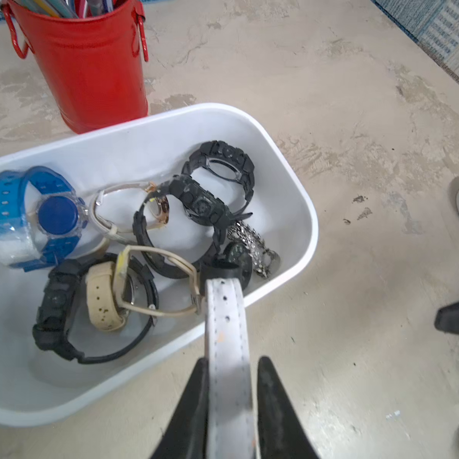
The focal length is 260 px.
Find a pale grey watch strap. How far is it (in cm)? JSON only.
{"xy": [230, 426], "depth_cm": 7.3}
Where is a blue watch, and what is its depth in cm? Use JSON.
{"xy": [16, 249], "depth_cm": 14.9}
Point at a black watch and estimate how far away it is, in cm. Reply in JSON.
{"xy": [217, 152], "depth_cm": 23.2}
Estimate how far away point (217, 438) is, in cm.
7.0
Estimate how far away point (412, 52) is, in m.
0.459
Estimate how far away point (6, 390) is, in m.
0.137
